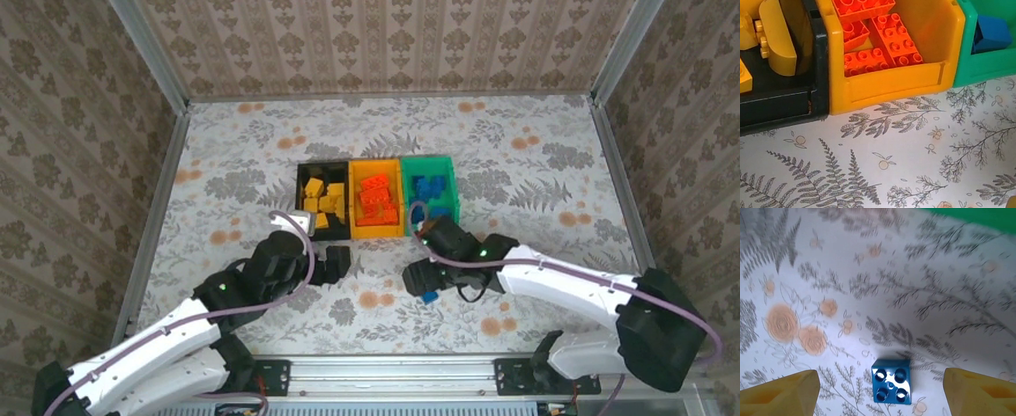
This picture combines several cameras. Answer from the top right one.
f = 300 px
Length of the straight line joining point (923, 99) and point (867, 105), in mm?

81

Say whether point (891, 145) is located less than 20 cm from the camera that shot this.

No

